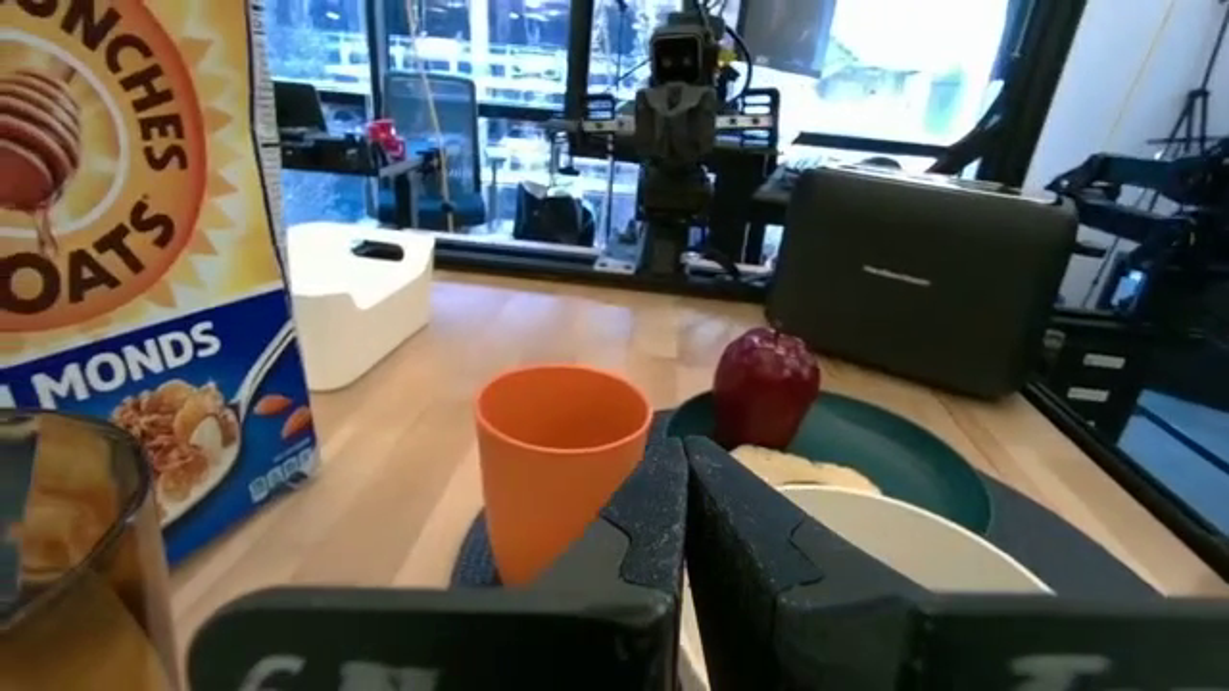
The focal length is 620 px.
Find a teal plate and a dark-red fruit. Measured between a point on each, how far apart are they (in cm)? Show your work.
Teal plate: pixel (855, 434), depth ≈ 44.4 cm
Dark-red fruit: pixel (765, 381), depth ≈ 38.9 cm
Offset across the image ≈ 8.8 cm
Depth offset = 44.4 − 38.9 = 5.5 cm
Straight-line distance = √(offset across the image² + depth offset²) = √(8.8² + 5.5²) = 10.4 cm
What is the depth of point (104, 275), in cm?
26.3
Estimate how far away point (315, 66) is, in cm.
339.5
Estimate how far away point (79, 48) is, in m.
0.236
